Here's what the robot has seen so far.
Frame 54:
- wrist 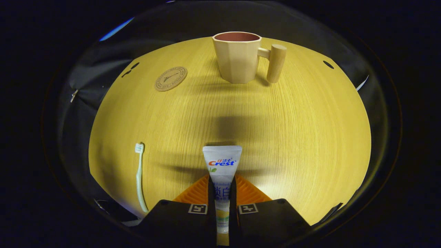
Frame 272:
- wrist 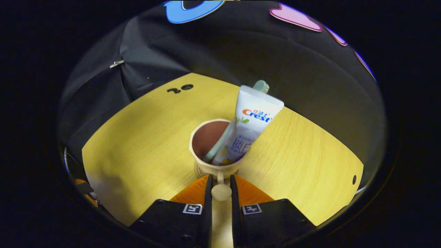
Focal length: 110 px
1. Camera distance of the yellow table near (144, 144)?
roughly 0.242 m
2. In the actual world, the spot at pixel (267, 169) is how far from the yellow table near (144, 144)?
roughly 0.306 m
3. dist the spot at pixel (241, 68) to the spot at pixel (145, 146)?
roughly 0.396 m
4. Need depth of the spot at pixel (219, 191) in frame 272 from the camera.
roughly 0.101 m
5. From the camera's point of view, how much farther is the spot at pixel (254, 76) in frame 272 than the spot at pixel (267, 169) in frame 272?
roughly 0.112 m
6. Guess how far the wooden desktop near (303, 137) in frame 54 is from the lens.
roughly 0.152 m
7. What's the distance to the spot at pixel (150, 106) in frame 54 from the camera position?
roughly 0.218 m
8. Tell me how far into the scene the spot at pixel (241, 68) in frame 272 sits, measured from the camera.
roughly 0.319 m
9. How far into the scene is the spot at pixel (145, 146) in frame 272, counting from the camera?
roughly 0.238 m
